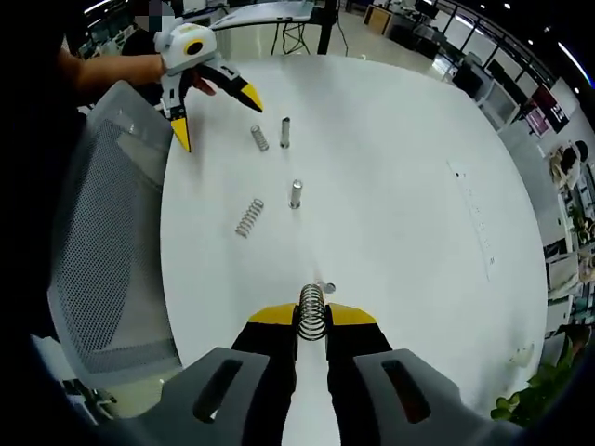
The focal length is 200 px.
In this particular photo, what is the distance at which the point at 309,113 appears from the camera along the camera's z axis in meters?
0.338

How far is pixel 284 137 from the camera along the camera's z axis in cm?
28.2

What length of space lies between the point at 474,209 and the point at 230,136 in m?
0.515

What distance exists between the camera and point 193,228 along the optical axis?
242 millimetres

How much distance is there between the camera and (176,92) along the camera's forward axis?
176mm

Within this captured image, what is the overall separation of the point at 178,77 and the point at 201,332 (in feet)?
1.110

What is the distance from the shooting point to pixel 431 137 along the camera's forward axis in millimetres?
368

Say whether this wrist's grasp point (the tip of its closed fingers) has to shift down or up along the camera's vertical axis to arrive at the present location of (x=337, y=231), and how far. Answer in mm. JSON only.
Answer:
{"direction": "up", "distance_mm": 47}

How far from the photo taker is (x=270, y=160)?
290 millimetres

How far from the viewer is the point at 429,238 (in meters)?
0.274

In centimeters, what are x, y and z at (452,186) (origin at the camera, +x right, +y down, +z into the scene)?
(30.6, -7.2, 32.3)

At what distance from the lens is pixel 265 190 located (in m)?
0.272

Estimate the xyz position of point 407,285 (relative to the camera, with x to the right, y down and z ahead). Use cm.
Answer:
(14.7, 9.3, 24.5)

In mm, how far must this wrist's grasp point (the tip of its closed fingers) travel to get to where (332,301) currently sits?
115

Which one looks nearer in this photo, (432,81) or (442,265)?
(442,265)

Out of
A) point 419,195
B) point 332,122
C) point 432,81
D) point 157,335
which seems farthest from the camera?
point 432,81

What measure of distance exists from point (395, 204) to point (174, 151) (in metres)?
0.389

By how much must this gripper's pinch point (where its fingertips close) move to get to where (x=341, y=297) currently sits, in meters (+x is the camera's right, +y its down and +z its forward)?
(0.042, 0.035, 0.106)

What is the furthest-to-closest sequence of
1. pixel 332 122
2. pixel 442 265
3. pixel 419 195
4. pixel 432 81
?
pixel 432 81 → pixel 332 122 → pixel 419 195 → pixel 442 265

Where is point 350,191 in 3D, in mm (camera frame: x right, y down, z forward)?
(67, -43, 285)

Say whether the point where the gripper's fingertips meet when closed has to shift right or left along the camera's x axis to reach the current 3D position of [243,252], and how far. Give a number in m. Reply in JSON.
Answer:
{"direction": "left", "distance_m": 0.082}

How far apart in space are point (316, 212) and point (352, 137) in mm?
165

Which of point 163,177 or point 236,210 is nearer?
point 236,210

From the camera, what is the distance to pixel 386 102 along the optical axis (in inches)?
15.31

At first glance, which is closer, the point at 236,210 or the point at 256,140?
the point at 236,210

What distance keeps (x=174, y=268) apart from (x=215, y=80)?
0.274 metres

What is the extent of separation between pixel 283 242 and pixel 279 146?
0.515ft
